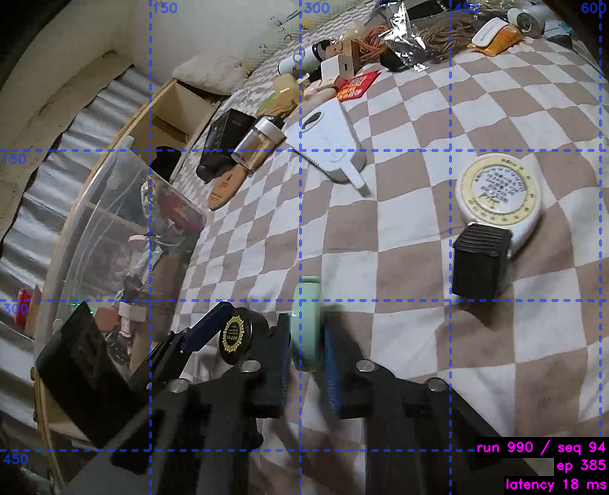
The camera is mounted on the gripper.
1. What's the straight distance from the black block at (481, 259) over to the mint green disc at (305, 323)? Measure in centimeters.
Approximately 8.1 centimetres
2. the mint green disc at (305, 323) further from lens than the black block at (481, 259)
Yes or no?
Yes
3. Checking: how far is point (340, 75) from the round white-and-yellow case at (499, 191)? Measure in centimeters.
Approximately 30.5 centimetres
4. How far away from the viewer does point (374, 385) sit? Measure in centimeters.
Approximately 6.9 centimetres
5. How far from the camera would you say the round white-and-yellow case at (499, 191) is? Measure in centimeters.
Approximately 8.5 centimetres
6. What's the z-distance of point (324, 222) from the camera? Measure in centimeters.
Approximately 17.9 centimetres
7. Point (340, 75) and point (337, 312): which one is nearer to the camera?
Point (337, 312)
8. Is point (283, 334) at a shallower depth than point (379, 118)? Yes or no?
Yes
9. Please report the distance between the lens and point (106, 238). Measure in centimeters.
Approximately 23.1 centimetres
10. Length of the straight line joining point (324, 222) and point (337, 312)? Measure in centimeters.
Approximately 7.2 centimetres
